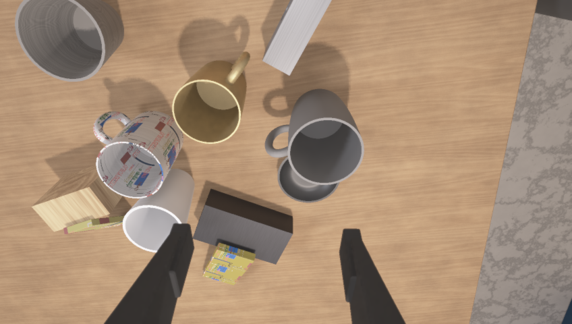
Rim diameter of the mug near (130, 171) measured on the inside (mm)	73
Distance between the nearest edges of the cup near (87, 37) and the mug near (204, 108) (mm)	79
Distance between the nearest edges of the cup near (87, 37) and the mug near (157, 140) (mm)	52
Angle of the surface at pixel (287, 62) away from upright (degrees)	90
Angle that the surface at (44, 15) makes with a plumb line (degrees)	10
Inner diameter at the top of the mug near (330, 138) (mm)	77
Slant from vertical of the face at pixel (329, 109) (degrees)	1
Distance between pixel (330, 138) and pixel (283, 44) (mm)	152
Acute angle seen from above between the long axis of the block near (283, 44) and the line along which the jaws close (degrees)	63
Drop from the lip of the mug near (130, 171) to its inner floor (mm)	93
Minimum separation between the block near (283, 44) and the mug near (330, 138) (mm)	38
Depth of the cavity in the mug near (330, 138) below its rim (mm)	105
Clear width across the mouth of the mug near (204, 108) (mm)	70
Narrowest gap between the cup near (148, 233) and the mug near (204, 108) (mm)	99
